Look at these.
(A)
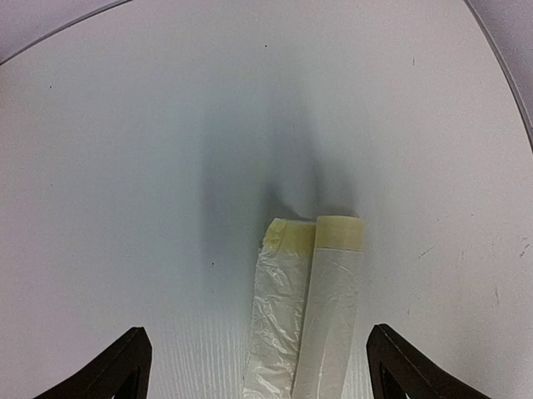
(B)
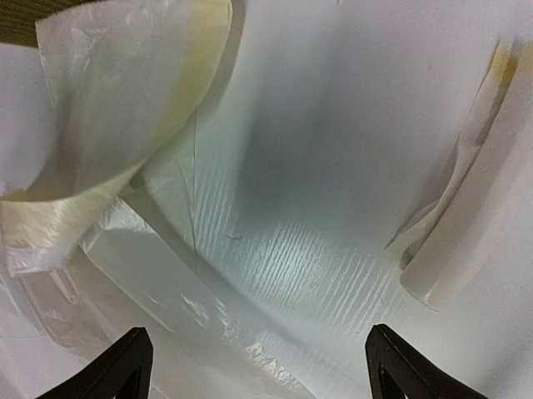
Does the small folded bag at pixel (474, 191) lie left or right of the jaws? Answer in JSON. {"answer": "right"}
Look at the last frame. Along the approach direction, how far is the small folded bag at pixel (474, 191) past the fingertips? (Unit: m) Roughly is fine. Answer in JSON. {"answer_m": 0.07}
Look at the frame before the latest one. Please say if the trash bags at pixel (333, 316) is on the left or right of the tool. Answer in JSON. {"answer": "right"}
